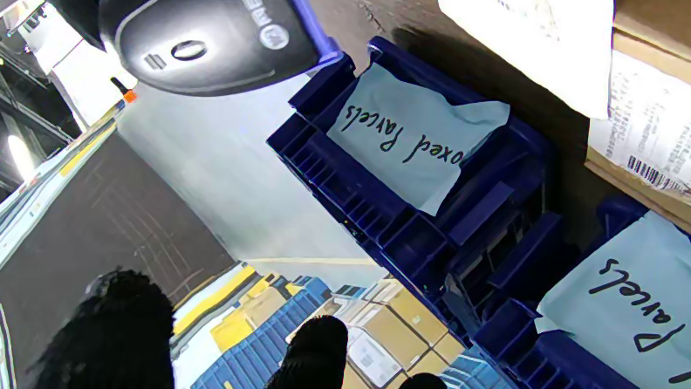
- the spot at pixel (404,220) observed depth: 34 centimetres
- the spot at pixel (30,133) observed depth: 476 centimetres
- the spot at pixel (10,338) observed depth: 86 centimetres
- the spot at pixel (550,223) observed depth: 31 centimetres
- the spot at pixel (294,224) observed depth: 76 centimetres
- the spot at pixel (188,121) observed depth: 99 centimetres
